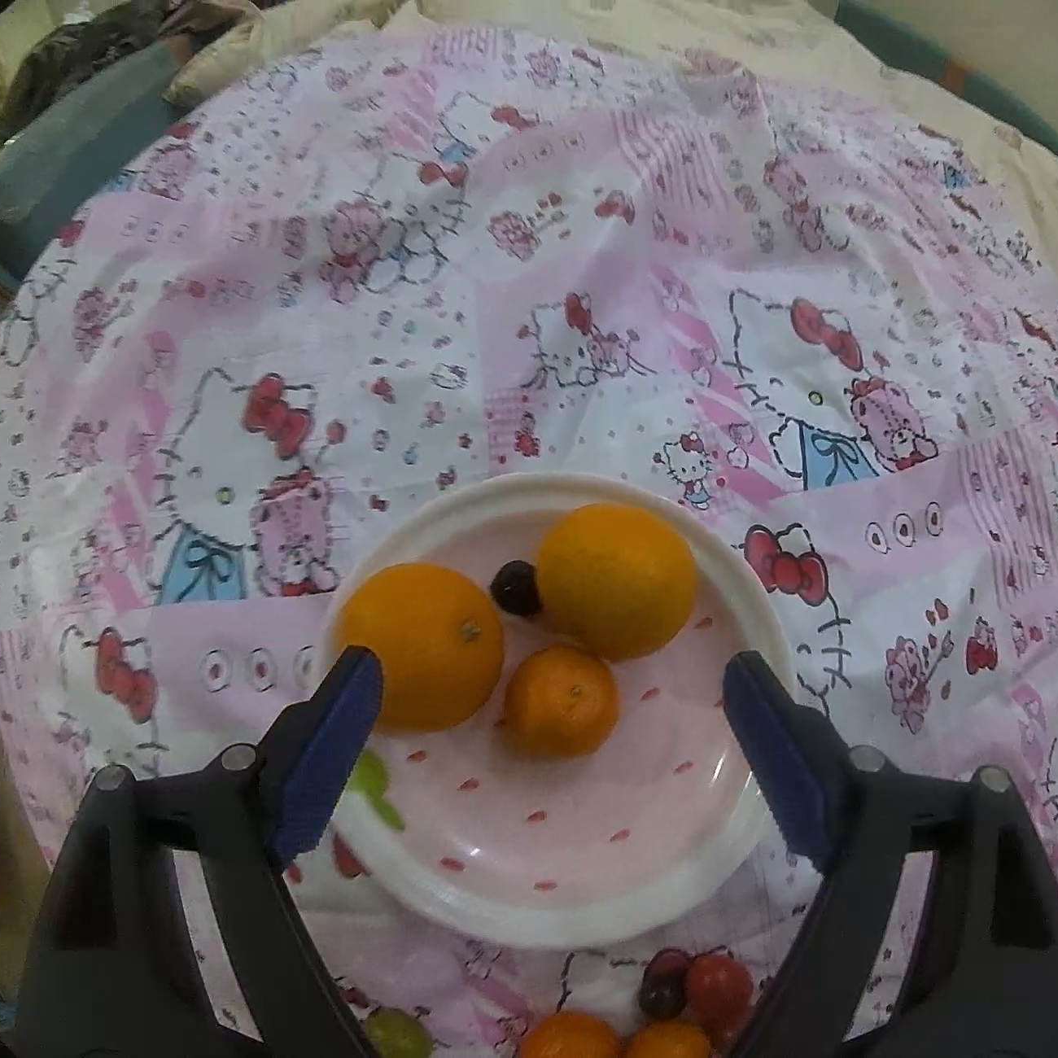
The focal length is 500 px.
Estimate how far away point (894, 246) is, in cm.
28.3
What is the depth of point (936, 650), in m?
0.19
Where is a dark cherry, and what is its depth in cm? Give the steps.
Location: (516, 588)
Opposite edges: (509, 561), (518, 616)
Span in pixels = sqrt((518 - 509)^2 + (616 - 561)^2) = 56 px
Actual span ≈ 2.3 cm
Depth = focal length * actual span / span in pixels = 500 * 2.3 / 56 = 20.5 cm
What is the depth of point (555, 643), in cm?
20.6
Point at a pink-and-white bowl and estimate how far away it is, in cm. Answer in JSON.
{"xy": [629, 801], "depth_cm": 18.6}
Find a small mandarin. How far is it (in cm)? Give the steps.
Location: (562, 701)
Opposite edges: (504, 697), (619, 707)
Span in pixels = sqrt((619 - 504)^2 + (707 - 697)^2) = 115 px
Actual span ≈ 4.4 cm
Depth = focal length * actual span / span in pixels = 500 * 4.4 / 115 = 19.1 cm
